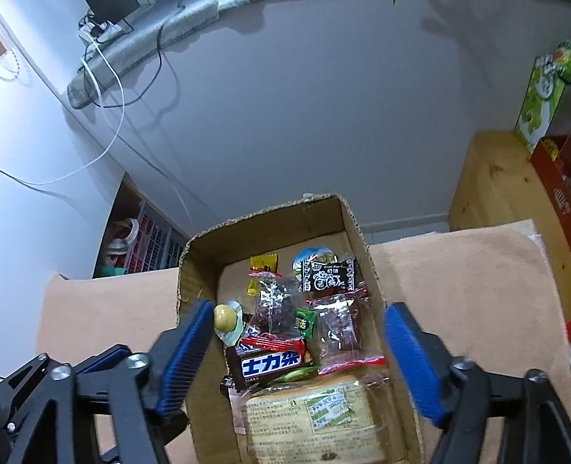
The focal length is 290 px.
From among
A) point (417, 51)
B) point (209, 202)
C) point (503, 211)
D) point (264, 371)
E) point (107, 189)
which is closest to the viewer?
point (264, 371)

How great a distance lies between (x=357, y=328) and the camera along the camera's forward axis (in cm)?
22.4

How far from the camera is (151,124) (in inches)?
23.54

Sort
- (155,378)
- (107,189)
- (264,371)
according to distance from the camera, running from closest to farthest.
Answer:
(155,378), (264,371), (107,189)

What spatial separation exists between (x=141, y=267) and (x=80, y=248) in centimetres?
25.9

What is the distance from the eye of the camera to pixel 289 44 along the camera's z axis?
442 mm

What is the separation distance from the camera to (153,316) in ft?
1.044

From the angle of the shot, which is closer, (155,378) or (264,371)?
(155,378)

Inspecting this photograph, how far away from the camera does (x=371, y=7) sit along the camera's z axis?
1.192ft

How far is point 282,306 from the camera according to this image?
23.7 centimetres

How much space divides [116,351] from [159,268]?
31.94 inches

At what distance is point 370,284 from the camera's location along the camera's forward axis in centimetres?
22.6

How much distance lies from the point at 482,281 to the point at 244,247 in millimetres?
248

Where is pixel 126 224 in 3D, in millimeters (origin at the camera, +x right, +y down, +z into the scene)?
(-501, -24, 799)

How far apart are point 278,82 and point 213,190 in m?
0.404

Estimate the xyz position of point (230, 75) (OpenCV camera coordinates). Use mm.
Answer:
(-113, -312, 501)

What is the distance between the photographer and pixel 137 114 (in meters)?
0.566

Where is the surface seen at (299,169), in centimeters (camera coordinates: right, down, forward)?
(3.7, -16.7, 74.6)

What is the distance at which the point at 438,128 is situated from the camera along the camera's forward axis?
59.5 centimetres

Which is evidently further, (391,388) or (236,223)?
(236,223)

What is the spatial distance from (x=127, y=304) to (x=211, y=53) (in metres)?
0.458

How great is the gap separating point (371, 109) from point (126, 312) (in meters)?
0.603

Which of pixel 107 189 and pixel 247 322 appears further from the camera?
pixel 107 189
